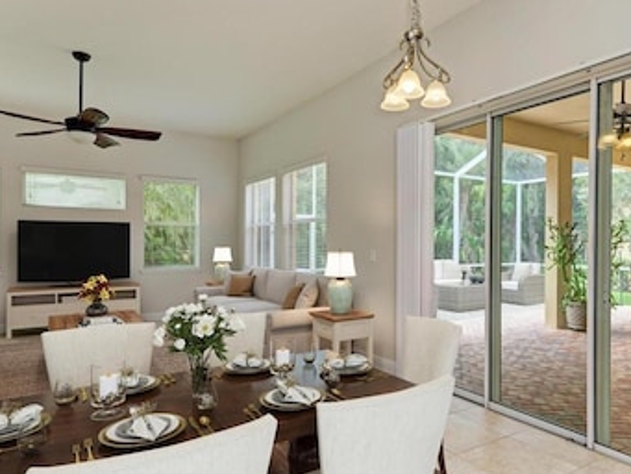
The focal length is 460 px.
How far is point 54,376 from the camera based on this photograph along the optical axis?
2.36m

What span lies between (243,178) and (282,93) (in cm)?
287

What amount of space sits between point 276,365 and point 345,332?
2320 mm

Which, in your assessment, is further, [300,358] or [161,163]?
[161,163]

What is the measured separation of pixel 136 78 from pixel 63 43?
1000 mm

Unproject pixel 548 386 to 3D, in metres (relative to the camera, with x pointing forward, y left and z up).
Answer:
(3.74, -1.99, -1.26)

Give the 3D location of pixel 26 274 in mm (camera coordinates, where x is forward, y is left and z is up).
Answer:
(7149, 4193, -561)

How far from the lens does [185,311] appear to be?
1986 mm

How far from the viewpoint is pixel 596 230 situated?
287 centimetres

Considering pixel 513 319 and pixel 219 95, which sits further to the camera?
pixel 219 95

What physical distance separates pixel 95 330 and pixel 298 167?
443cm

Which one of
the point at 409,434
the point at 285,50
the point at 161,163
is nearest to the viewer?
the point at 409,434

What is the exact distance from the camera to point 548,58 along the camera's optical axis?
3012 mm

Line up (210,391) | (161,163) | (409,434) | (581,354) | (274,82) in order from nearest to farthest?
(409,434)
(210,391)
(581,354)
(274,82)
(161,163)

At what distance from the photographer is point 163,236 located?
8.32m

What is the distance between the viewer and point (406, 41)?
2313mm

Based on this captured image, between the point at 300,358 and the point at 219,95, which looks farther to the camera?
the point at 219,95

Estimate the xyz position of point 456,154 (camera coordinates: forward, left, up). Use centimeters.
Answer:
(451, -142, 82)

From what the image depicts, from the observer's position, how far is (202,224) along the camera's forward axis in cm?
855

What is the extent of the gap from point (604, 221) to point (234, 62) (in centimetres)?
388

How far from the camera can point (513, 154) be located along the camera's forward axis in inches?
152

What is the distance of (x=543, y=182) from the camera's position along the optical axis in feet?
12.7

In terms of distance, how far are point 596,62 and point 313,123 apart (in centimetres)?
385
